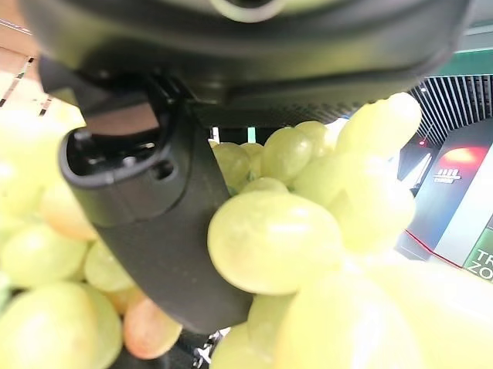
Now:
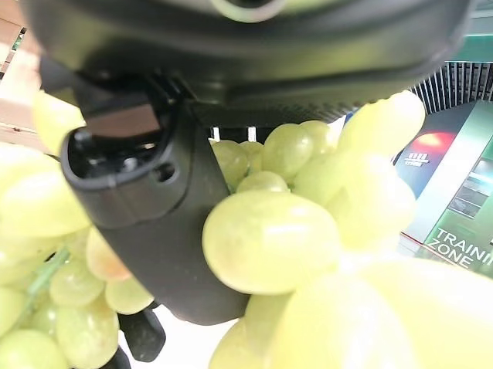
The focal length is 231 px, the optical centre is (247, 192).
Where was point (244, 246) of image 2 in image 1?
moved
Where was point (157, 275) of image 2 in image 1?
on the gripper
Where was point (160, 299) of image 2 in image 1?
on the gripper
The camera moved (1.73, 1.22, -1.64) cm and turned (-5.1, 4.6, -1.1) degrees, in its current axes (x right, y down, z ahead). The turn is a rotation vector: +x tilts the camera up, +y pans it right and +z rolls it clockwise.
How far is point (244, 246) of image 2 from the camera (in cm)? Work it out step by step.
Same point in image 1: it moved, so can't triangulate
Estimated depth: about 5.5 cm
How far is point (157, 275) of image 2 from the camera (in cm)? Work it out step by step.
Same point in image 1: it moves with the camera, so can't triangulate
Estimated depth: about 7.2 cm
